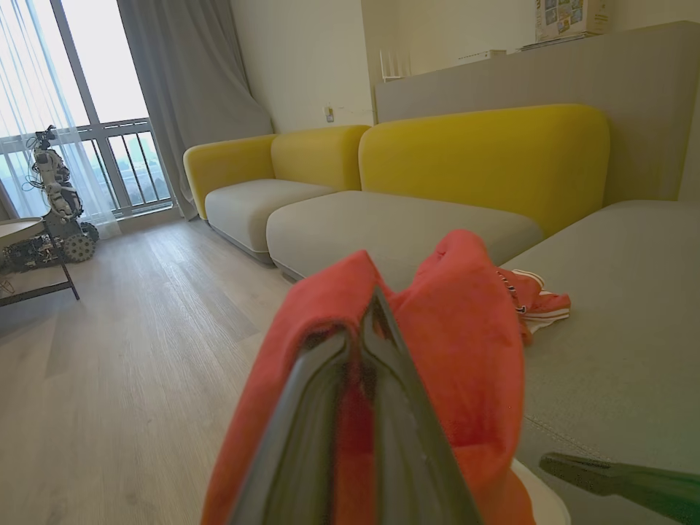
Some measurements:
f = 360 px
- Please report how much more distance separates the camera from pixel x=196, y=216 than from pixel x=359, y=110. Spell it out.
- One hundred ten centimetres
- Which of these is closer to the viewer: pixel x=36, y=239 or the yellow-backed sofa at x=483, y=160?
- The yellow-backed sofa at x=483, y=160
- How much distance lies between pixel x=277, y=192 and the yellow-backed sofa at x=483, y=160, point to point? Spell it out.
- One hundred eighteen centimetres
